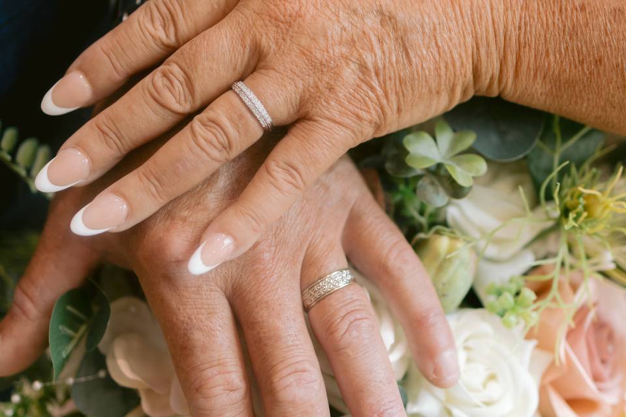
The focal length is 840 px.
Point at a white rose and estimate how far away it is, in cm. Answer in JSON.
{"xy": [495, 213], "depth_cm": 35.3}
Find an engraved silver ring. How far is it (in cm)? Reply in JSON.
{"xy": [326, 287], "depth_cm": 33.2}
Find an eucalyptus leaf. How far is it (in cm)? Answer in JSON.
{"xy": [499, 127], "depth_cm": 35.2}
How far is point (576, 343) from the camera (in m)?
0.350
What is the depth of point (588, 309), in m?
0.354
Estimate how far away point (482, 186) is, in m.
0.360
